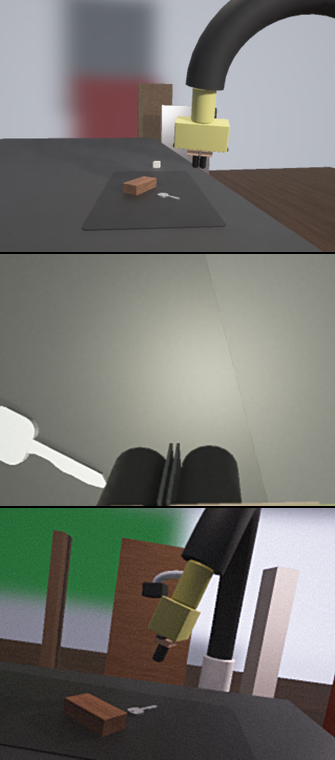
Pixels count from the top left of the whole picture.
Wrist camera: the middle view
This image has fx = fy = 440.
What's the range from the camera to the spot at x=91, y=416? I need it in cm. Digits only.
17.4

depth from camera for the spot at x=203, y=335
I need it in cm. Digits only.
16.5

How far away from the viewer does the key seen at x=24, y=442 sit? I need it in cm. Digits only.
17.5

